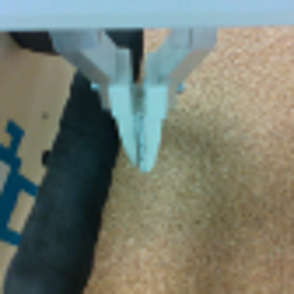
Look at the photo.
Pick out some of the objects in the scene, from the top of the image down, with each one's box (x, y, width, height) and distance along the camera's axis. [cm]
black foam tube: [10, 28, 134, 52], 20.8 cm
wooden board: [0, 32, 74, 255], 23.5 cm
black foam tube: [4, 74, 115, 220], 14.0 cm

